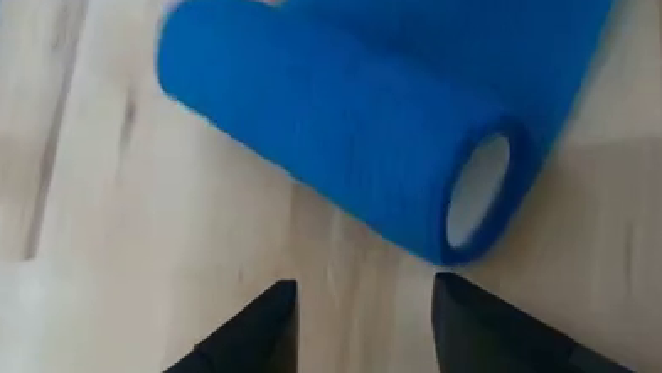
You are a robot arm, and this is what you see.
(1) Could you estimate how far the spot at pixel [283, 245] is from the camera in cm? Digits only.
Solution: 14.7
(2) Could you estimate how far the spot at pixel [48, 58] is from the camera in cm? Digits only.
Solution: 26.6
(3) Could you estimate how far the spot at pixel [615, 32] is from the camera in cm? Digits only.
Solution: 11.3
